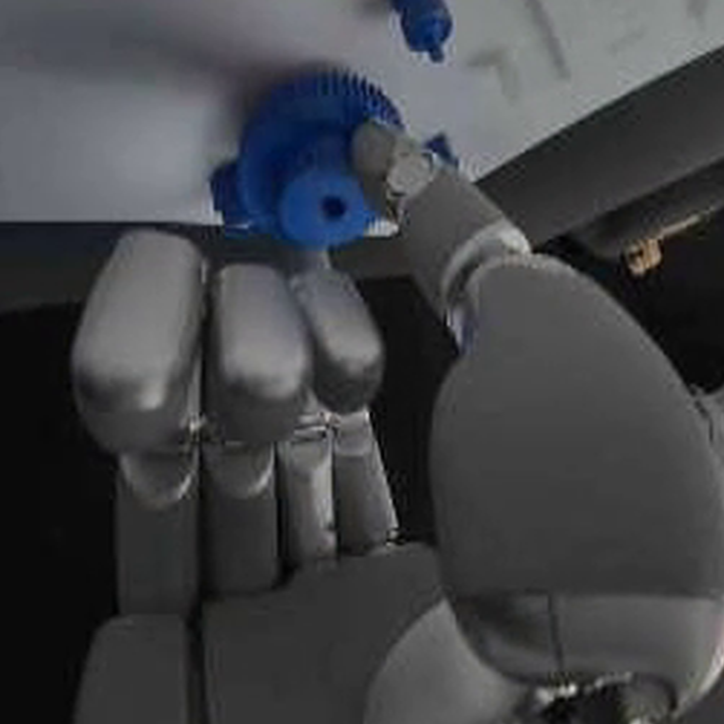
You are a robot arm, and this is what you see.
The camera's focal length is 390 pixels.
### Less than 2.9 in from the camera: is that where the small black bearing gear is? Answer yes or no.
This image doesn't seem to have a small black bearing gear in it.

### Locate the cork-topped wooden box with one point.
I don't see the cork-topped wooden box anywhere in the frame.

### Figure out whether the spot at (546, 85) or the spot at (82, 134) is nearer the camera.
the spot at (82, 134)

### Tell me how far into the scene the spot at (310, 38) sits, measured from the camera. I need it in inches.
approximately 3.8 in

